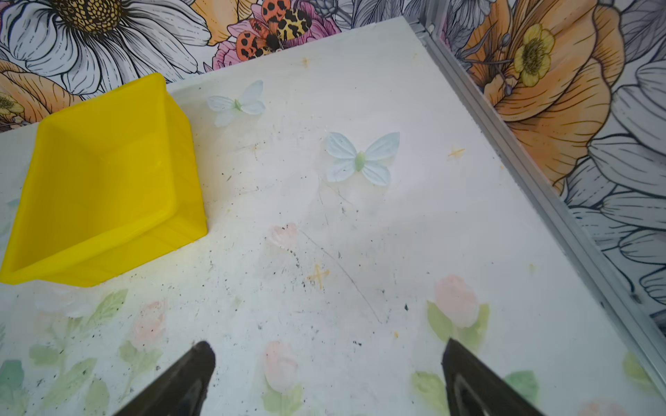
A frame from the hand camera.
If I'm looking through this camera, how far away is the surface at column 255, row 248? (in mm)
=> It's 280 mm away.
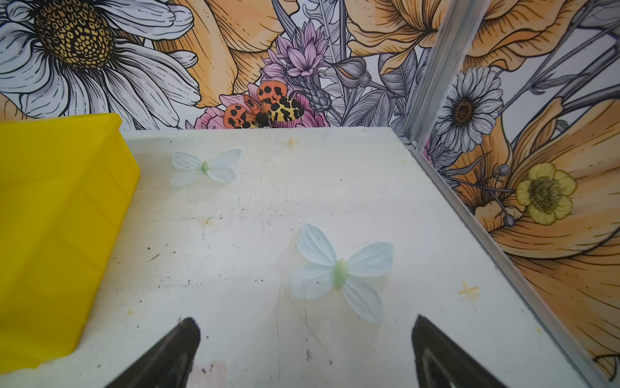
If I'm looking through this camera, how far away is the surface at column 220, row 263? (in mm)
=> It's 217 mm away.
